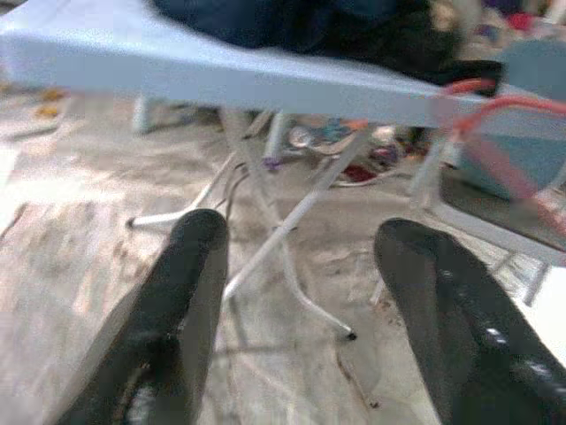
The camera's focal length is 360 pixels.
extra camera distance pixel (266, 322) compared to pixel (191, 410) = 0.973 metres.
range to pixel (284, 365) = 0.940 metres.
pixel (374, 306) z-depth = 1.197 metres.
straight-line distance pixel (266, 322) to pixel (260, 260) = 0.335 metres.
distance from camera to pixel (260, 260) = 0.782 metres.
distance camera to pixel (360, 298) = 1.212 metres.
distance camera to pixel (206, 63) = 0.342 metres.
